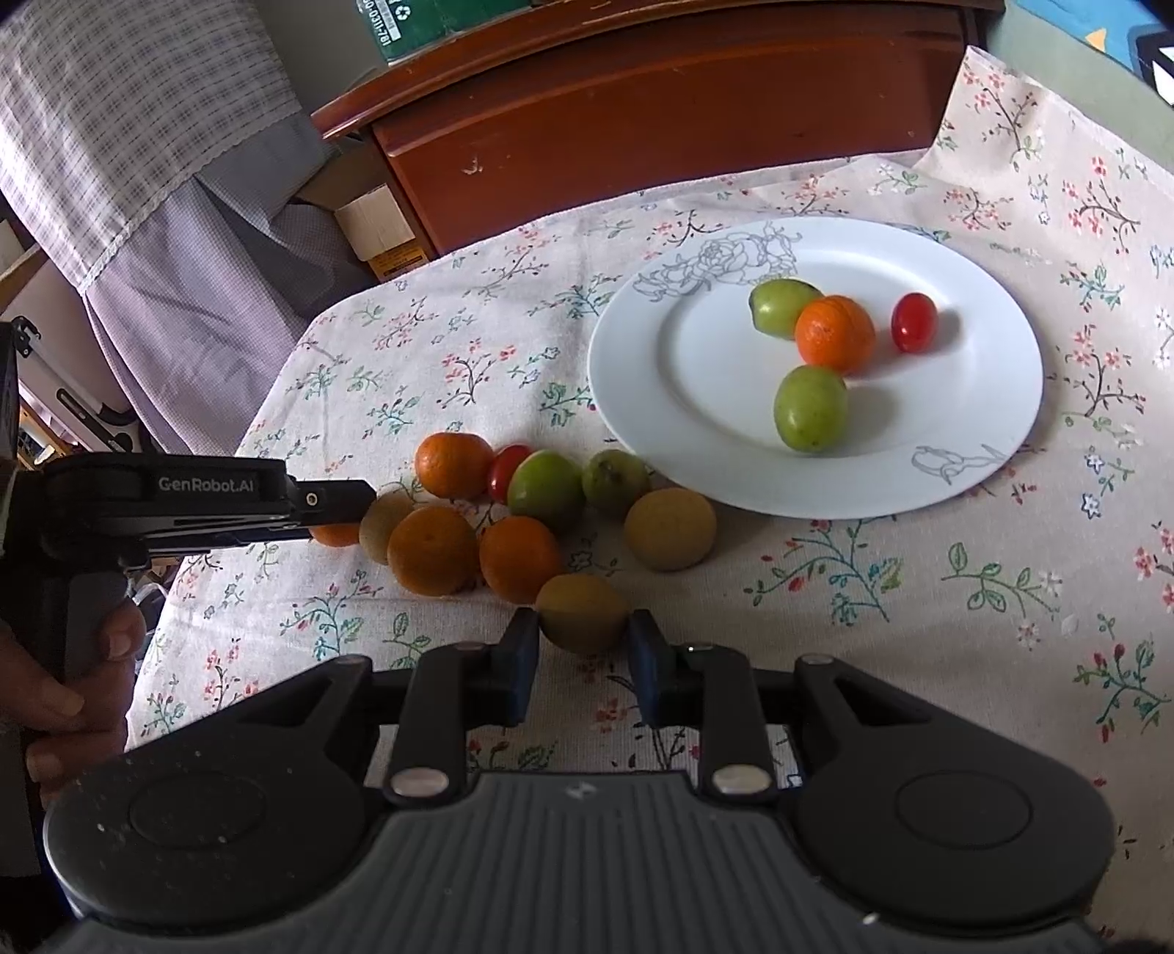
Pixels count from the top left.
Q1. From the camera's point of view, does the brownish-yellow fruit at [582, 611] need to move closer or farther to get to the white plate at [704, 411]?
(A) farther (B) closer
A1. A

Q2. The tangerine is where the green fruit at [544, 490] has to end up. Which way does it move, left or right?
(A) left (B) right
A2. B

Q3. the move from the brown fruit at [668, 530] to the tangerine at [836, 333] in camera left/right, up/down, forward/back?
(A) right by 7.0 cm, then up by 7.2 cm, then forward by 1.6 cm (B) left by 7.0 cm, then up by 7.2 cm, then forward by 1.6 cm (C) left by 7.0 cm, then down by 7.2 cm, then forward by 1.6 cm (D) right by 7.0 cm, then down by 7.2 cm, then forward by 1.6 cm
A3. A

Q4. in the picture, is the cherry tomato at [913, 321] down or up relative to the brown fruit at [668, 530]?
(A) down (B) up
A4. B

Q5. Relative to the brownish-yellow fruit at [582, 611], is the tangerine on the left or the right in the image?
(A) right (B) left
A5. A

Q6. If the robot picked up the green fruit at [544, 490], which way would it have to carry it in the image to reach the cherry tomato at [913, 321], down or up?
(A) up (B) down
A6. A

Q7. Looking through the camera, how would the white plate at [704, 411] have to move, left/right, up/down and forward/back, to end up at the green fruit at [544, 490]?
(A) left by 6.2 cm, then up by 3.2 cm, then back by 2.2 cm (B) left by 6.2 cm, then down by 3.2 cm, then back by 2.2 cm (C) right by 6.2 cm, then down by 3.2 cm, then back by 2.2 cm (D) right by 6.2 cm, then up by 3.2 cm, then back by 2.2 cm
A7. B

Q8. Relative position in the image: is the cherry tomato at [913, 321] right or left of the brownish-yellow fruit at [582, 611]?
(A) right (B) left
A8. A

